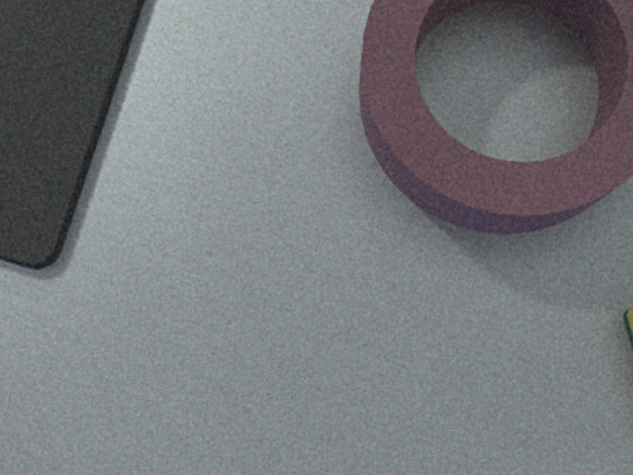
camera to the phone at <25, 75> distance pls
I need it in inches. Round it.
around 19 inches
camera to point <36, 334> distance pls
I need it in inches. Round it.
around 18 inches
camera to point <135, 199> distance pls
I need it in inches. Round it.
around 19 inches
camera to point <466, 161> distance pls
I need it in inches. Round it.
around 17 inches
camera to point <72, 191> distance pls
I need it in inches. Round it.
around 18 inches
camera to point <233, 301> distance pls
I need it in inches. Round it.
around 18 inches
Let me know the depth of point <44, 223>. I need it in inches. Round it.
around 18 inches
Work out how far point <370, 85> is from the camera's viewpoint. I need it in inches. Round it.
around 17 inches
